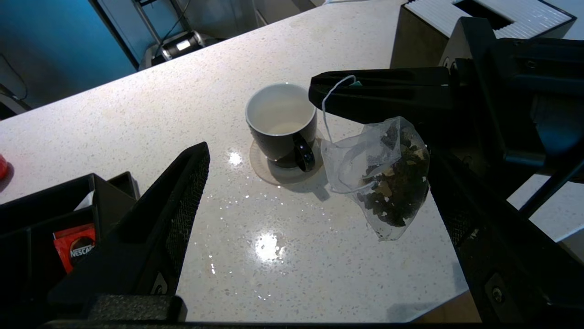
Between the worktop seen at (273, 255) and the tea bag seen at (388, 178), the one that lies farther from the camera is the worktop.
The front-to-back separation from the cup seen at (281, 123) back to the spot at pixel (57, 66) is 104 cm.
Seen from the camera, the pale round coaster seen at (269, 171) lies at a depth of 44 cm.
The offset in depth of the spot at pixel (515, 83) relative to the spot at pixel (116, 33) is -135 cm.
